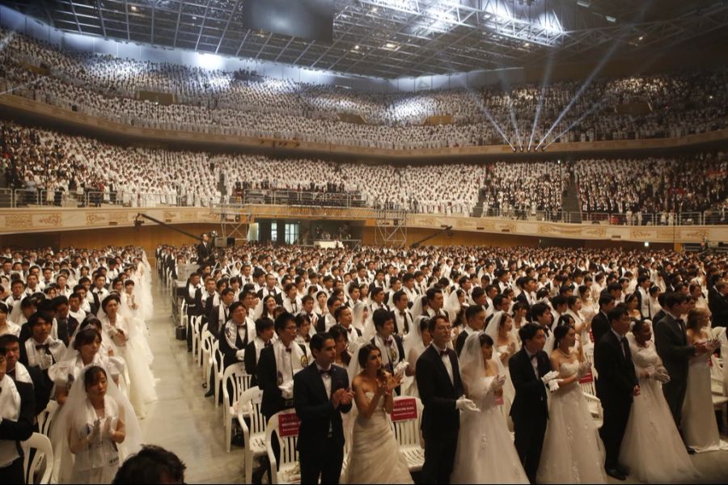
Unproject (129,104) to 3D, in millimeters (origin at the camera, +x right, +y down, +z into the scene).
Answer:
(-15498, -9096, 32469)

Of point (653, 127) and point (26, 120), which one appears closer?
point (26, 120)

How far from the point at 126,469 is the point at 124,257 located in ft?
53.5

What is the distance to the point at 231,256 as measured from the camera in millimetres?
17953

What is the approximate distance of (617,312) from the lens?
16.0 ft

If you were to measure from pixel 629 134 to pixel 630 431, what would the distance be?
31453 millimetres

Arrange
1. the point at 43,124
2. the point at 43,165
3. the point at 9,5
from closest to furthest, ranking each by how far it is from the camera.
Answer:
the point at 43,165 < the point at 43,124 < the point at 9,5

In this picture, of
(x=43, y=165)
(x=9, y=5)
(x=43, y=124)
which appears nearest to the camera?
(x=43, y=165)

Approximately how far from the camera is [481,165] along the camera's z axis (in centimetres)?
3753

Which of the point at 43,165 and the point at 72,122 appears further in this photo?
the point at 72,122

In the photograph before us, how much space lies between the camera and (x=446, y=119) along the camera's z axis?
43031 millimetres

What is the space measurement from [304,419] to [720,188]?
28.8 meters

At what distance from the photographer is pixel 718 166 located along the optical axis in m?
26.7

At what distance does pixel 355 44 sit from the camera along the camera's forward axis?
37250 millimetres

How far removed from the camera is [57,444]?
158 inches

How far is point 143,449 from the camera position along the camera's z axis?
2.59 m

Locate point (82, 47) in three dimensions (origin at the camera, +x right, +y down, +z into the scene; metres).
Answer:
(-21.25, -14.77, 37.22)

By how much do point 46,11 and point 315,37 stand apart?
20188 millimetres

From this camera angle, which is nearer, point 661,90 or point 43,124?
point 43,124

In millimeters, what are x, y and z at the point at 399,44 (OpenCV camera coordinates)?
(2703, -14852, 36969)

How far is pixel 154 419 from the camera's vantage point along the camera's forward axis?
6.43m

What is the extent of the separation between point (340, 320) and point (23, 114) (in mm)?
24934

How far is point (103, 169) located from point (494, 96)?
30393mm
